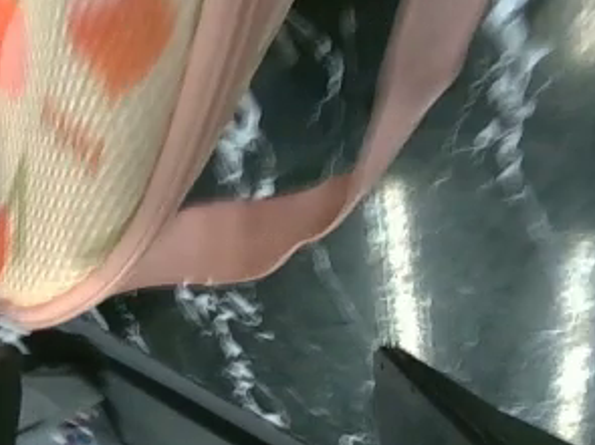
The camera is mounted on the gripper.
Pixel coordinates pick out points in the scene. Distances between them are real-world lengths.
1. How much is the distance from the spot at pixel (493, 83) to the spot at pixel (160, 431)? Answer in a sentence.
The segment joining the spot at pixel (493, 83) and the spot at pixel (160, 431) has a length of 35 centimeters.
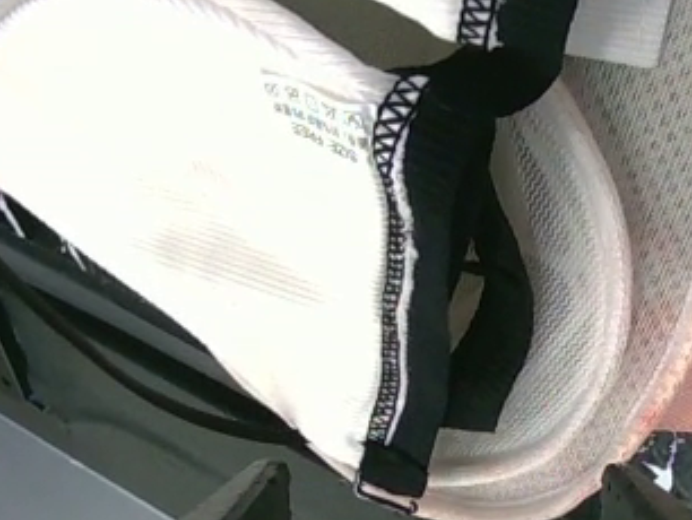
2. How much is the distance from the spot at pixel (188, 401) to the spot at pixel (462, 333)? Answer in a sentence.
The segment joining the spot at pixel (188, 401) and the spot at pixel (462, 333) has a length of 20 centimeters.
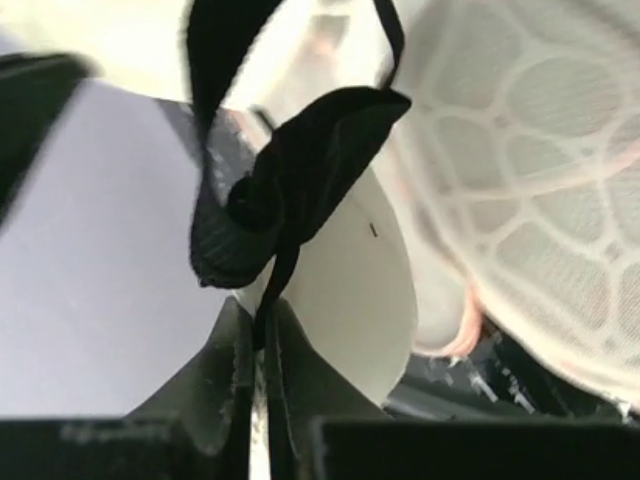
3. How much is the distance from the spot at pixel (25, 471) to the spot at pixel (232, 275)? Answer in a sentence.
The segment joining the spot at pixel (25, 471) and the spot at pixel (232, 275) has a length of 10 centimeters.
